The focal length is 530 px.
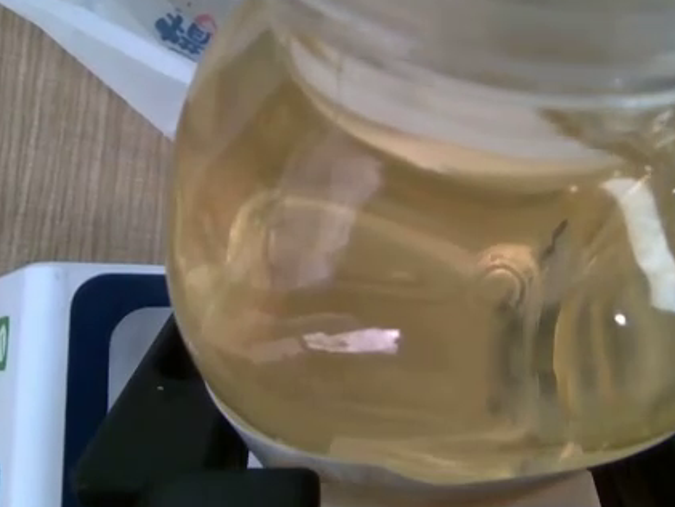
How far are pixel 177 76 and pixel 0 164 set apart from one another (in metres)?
0.09

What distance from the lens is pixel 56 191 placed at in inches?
8.34

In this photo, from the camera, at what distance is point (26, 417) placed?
0.478 ft

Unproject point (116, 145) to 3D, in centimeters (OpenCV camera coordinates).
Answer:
(-9.6, -4.7, 23.0)

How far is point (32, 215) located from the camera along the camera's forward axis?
0.20m

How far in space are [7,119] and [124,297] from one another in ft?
0.34

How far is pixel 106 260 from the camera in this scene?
0.713 ft

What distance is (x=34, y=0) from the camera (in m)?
0.14

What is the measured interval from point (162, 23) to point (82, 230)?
110 millimetres

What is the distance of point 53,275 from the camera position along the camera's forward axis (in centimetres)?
15.3

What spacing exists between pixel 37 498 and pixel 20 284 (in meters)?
0.06

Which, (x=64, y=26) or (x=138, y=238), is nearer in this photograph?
(x=64, y=26)

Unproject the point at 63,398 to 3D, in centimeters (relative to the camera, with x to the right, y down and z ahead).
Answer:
(-7.6, 4.0, 14.7)

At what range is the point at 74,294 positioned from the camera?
6.03 inches

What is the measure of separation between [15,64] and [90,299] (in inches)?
4.80

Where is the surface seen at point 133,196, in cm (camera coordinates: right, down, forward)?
(-8.8, -2.5, 22.9)

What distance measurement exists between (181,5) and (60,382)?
0.652 ft

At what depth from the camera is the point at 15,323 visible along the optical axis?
15.8 cm

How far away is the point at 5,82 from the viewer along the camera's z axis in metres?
0.21
